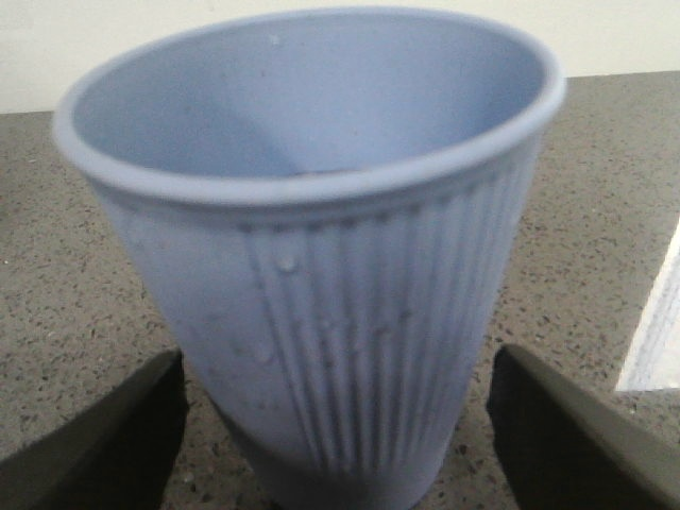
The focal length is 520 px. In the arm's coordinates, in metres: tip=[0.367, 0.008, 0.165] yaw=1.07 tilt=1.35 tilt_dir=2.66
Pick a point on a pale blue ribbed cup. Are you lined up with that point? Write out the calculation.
Pale blue ribbed cup: at (332, 289)
Going straight down, the gripper lands at: (364, 491)
Error right in the image ~ 0.003 m
Error up in the image ~ -0.026 m (as if seen from straight overhead; perspective puts the point's pixel above the landing spot)
Image right, in the arm's axes = (cos(yaw), sin(yaw)) = (cos(1.07), sin(1.07)) = (0.480, 0.877)
Image up, in the arm's axes = (-sin(yaw), cos(yaw)) = (-0.877, 0.480)
Move = error right * image right + error up * image up = 0.003 * (0.480, 0.877) + (-0.026) * (-0.877, 0.480) = (0.024, -0.010) m
Goal = tip + move = (0.367, 0.008) + (0.024, -0.010) = (0.391, -0.002) m
Distance to move = sqrt(0.024**2 + (-0.010)**2) = 0.026 m
Lined up (within 0.02 m)? 0.026 >= 0.02, so no
